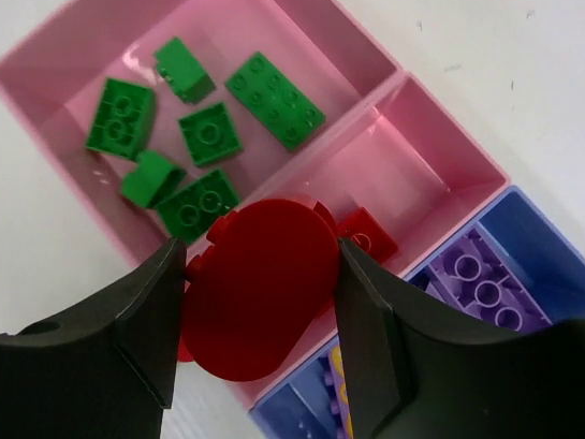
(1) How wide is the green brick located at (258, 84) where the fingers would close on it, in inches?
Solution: ~1.2 inches.
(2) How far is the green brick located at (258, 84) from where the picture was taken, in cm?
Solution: ~27.2 centimetres.
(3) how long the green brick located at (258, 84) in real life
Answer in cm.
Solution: ~6.2 centimetres.
